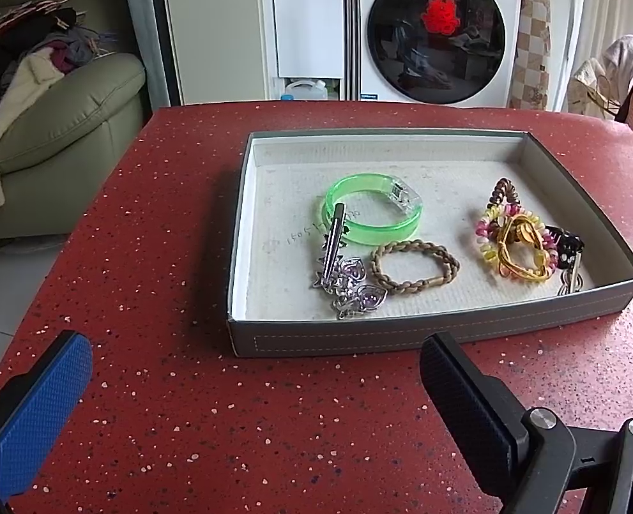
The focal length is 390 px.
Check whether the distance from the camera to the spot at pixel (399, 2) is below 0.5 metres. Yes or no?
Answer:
no
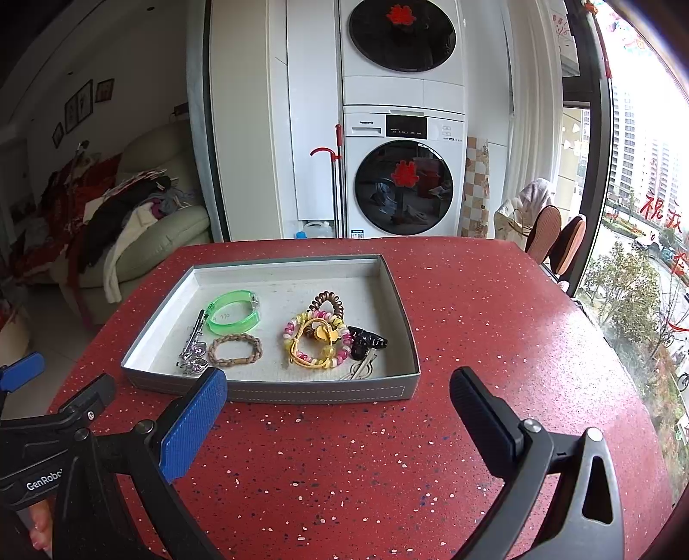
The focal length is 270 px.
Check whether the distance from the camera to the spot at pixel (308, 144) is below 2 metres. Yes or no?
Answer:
yes
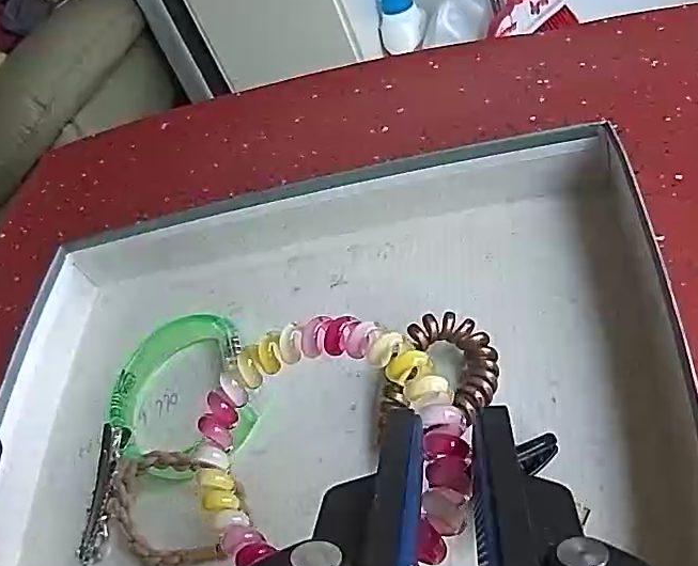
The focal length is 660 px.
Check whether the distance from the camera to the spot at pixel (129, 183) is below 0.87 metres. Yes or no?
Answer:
yes
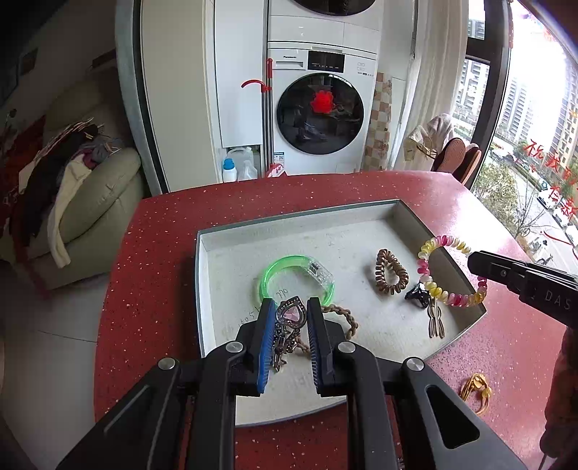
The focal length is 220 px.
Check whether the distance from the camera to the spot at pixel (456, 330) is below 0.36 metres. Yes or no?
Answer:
yes
